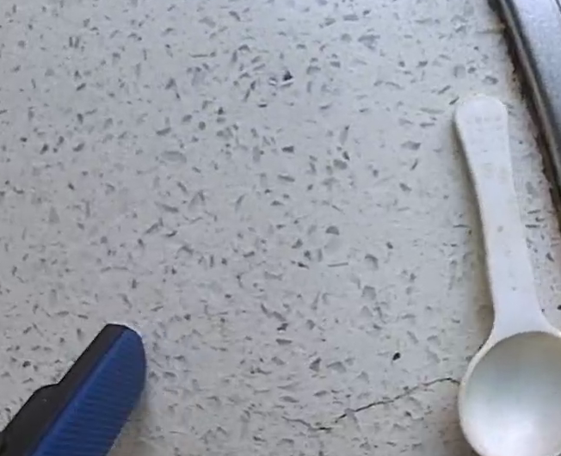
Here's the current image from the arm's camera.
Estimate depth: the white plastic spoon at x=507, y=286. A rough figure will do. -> 10 centimetres
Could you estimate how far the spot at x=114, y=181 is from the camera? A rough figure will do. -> 11 centimetres
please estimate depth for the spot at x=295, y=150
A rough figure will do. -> 11 centimetres
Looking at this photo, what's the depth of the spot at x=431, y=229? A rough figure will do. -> 11 centimetres
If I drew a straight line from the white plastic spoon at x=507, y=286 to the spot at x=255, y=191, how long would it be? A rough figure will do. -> 6 centimetres
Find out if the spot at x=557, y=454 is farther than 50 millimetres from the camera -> yes
